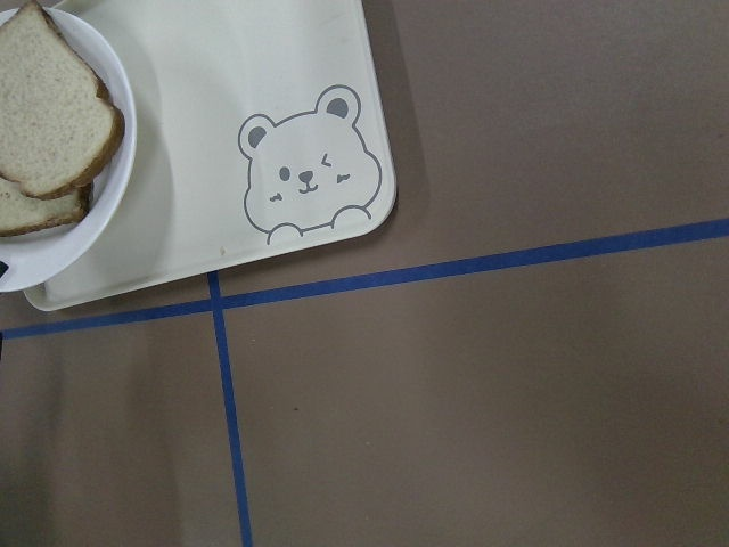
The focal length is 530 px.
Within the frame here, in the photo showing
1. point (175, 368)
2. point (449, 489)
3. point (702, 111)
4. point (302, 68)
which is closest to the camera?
point (702, 111)

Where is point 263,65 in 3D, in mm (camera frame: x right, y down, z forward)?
(-78, -157, 402)

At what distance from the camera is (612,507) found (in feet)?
1.059

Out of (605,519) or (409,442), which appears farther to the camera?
(409,442)

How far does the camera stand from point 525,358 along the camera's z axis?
1.113 feet

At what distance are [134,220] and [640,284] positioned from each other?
39.1 centimetres

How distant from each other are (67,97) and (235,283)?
188 millimetres

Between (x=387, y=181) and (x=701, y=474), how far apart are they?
0.262m

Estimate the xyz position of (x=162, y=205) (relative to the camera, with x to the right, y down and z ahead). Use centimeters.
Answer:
(-17.0, -5.5, 44.0)

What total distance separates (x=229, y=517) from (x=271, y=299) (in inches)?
7.16

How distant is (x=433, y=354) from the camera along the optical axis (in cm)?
36.1

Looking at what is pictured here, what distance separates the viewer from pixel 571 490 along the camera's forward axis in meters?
0.331

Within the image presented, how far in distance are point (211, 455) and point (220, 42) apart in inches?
13.03

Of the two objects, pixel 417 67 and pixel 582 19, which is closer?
pixel 582 19

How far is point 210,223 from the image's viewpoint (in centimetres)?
42.3

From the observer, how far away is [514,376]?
0.342m

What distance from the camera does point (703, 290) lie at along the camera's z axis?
30.2 cm

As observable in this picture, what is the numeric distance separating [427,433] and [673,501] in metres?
0.151

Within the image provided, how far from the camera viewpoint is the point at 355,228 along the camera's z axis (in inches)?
14.83

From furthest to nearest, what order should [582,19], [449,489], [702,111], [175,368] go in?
[175,368] > [449,489] > [582,19] > [702,111]

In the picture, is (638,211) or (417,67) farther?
(417,67)

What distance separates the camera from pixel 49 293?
0.491 metres

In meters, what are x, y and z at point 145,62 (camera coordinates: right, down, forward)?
(-0.186, -0.177, 0.443)
